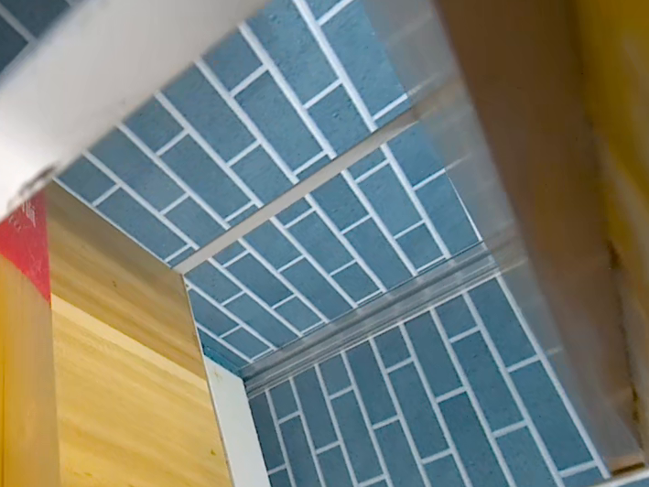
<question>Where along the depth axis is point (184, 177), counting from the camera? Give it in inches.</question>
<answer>~24 in</answer>
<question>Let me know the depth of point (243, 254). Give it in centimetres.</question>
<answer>~72 cm</answer>
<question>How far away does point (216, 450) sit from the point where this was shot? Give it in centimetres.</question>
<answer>~35 cm</answer>
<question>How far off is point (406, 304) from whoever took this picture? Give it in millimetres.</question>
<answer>~882 mm</answer>
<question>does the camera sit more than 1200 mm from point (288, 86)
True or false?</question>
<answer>false</answer>
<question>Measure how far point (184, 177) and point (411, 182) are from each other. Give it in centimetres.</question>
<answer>~25 cm</answer>
